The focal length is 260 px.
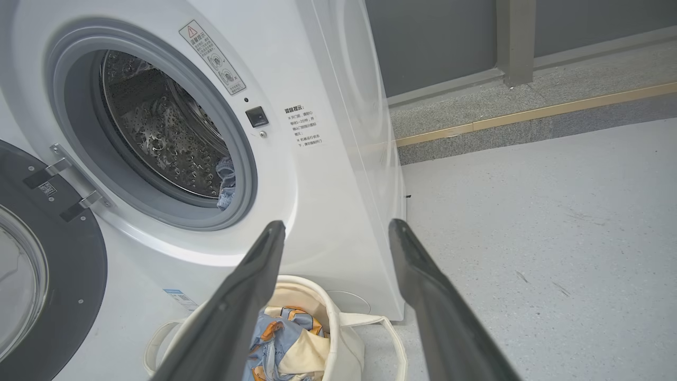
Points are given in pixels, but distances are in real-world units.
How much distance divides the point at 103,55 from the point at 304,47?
0.401 m

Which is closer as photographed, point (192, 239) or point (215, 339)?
point (215, 339)

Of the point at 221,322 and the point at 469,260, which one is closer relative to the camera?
the point at 221,322

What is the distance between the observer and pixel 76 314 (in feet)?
1.569

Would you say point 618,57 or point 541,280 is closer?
point 541,280

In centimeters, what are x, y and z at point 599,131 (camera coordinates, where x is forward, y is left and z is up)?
(87.7, -91.3, 27.7)

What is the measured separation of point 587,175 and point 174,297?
4.146 feet

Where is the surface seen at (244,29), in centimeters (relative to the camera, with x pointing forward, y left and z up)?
(26.0, 9.5, 18.2)

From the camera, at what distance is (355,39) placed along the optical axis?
455 millimetres

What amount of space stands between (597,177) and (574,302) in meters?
0.452

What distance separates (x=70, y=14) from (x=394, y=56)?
1222 millimetres

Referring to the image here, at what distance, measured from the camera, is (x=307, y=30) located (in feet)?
0.843

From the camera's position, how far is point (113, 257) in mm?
633

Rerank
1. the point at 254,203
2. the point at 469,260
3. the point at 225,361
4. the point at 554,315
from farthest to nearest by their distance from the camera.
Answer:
1. the point at 469,260
2. the point at 554,315
3. the point at 254,203
4. the point at 225,361

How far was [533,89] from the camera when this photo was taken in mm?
1006

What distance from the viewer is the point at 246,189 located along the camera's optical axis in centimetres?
42.5

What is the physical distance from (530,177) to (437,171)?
300 millimetres

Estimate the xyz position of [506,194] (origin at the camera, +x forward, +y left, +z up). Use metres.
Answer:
(0.805, -0.522, 0.049)

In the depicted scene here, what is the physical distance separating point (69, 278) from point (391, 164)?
2.375 feet

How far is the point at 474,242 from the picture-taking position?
2.334 ft

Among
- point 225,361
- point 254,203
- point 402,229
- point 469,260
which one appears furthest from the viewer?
point 469,260

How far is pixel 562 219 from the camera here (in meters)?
0.677

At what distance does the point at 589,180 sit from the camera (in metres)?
0.737
